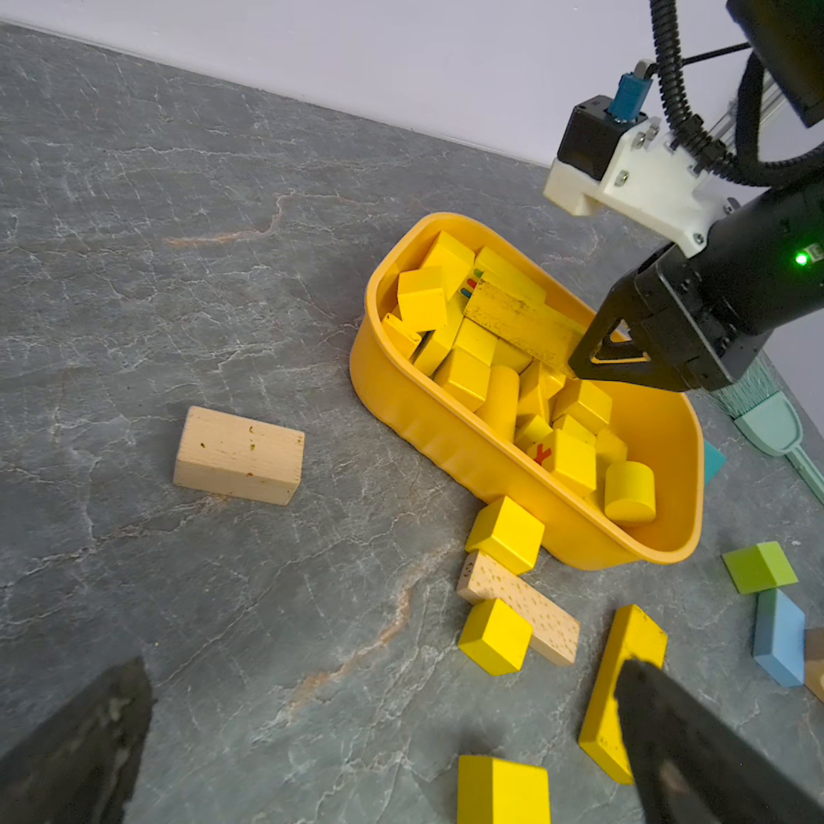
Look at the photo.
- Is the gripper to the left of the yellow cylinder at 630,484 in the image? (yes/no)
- yes
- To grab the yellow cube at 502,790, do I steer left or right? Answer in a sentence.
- Measured against the claw, the yellow cube at 502,790 lies right.
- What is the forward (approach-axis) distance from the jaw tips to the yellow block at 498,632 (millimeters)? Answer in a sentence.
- To be level with the yellow block at 498,632, the gripper must still advance 114 mm.
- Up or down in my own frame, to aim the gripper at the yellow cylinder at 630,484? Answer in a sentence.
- In gripper coordinates, pointing straight at the yellow cylinder at 630,484 requires the gripper to move down.
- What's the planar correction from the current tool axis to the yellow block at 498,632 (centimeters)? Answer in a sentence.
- To center the yellow block at 498,632 on the tool axis, the gripper moves 6.7 cm right and 11.6 cm down.
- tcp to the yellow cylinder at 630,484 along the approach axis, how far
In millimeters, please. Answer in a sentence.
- The approach depth from the fingertips to the yellow cylinder at 630,484 is about 205 mm.
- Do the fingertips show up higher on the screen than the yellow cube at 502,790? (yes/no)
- Yes.
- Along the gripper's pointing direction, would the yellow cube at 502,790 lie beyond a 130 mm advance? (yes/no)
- no
